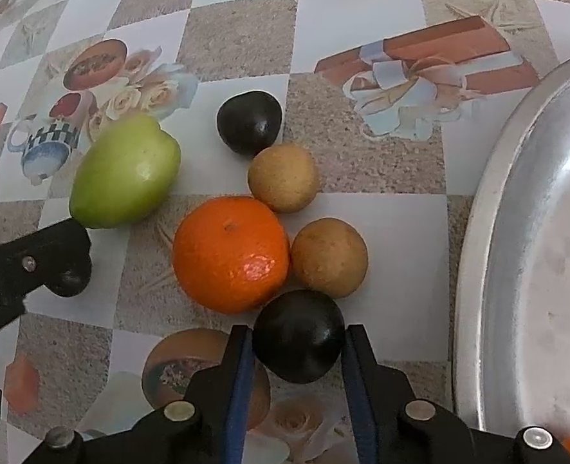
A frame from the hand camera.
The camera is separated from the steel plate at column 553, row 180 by 12.5 cm.
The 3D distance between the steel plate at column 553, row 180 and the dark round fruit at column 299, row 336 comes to 11.1 cm.
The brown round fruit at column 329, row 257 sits 12.2 cm from the camera.
